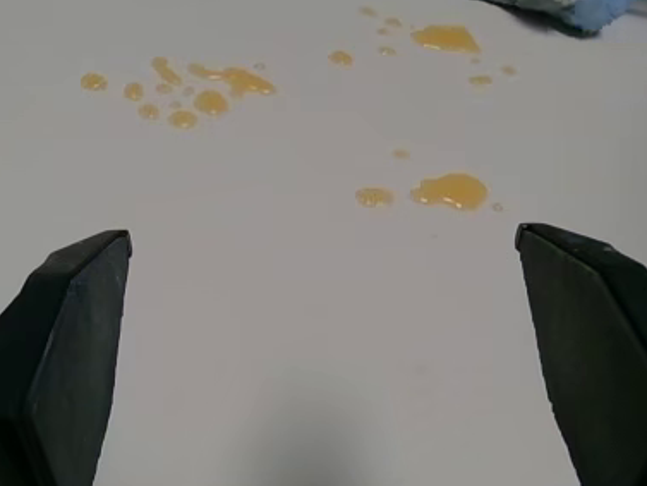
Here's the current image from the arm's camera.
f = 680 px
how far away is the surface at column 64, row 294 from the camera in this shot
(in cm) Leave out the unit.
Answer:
9.2
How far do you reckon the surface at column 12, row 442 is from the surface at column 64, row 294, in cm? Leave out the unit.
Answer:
2.2
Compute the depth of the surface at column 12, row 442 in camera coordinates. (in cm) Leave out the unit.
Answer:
7.6
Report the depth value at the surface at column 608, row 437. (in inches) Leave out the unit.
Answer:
3.7
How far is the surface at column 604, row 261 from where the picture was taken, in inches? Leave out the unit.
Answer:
4.1
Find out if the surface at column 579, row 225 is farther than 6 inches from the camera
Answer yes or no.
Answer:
Yes.
